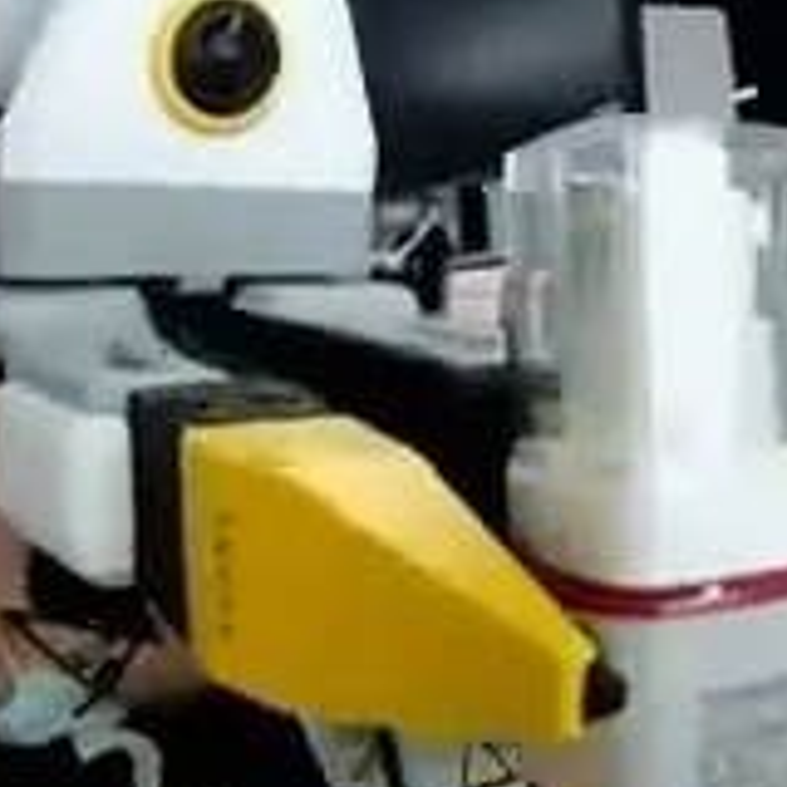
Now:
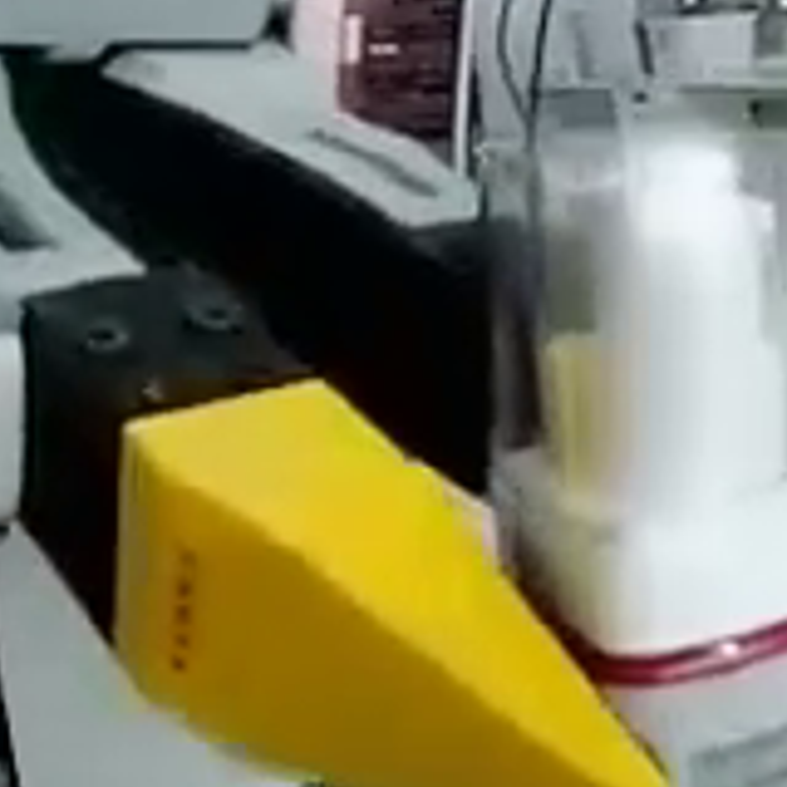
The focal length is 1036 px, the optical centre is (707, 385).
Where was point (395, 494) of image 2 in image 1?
moved
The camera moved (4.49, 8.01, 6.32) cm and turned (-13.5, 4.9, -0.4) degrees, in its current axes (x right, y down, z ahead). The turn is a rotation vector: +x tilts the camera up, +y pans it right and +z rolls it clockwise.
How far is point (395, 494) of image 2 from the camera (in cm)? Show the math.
Match in image 1: it moved, so can't triangulate
Depth by eye ~ 7.9 cm
